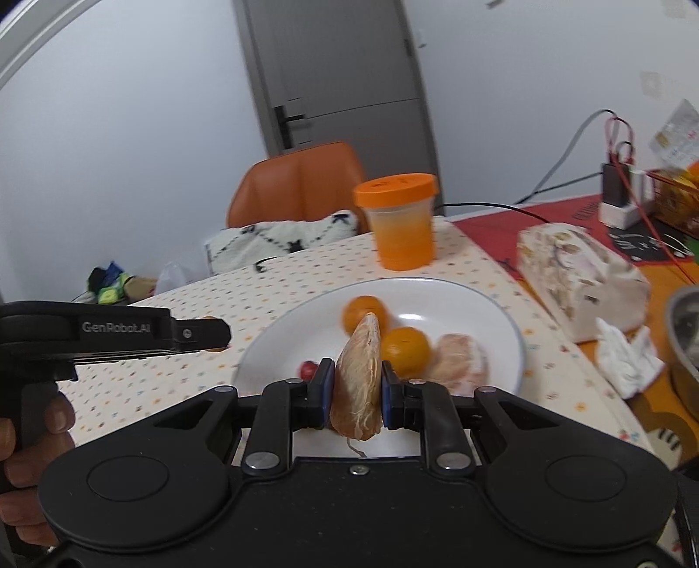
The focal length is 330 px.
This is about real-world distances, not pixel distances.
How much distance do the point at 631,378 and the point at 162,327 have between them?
264mm

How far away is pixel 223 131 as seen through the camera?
1.444m

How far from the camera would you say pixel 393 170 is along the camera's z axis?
5.455 feet

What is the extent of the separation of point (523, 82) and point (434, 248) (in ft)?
2.571

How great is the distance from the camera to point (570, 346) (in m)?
0.214

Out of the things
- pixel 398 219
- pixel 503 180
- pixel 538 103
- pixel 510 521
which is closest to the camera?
pixel 510 521

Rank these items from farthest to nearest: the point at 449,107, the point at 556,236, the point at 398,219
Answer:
the point at 449,107 > the point at 398,219 > the point at 556,236

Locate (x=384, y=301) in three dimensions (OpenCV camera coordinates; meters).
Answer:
(0.023, 0.011, 0.297)

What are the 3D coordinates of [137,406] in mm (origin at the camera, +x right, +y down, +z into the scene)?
(-228, 121, 265)

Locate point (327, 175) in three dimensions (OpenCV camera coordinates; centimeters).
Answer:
(-8.8, -32.3, 89.4)

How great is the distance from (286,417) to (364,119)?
67.32 inches

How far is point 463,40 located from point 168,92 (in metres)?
1.453

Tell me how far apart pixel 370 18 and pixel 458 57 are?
2.081 feet

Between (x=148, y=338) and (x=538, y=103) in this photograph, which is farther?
(x=538, y=103)

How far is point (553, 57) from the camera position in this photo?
0.582 meters

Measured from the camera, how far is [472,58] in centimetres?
95.2

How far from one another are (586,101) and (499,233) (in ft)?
1.734

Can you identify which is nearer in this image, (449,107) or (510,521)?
(510,521)

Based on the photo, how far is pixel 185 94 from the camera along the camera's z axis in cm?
131.2

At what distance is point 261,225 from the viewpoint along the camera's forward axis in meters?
0.875

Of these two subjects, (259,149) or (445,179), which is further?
(445,179)

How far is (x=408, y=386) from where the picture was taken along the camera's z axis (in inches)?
3.96

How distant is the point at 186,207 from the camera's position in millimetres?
1572
